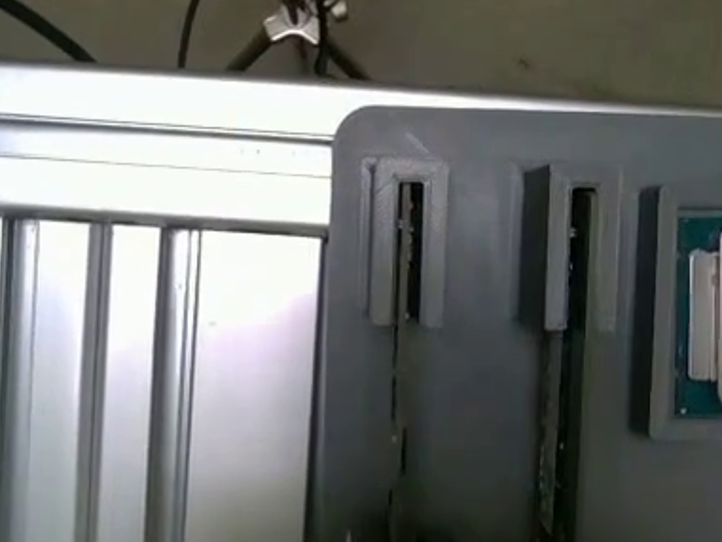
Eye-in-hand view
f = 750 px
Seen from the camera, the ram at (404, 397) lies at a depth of 7.0 inches.
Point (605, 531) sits 7.1 inches from the camera.
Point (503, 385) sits 7.0 inches from the camera.
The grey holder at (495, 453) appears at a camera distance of 7.0 inches.
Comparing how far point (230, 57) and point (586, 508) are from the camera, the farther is point (230, 57).
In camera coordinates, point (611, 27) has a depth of 41.4 inches.
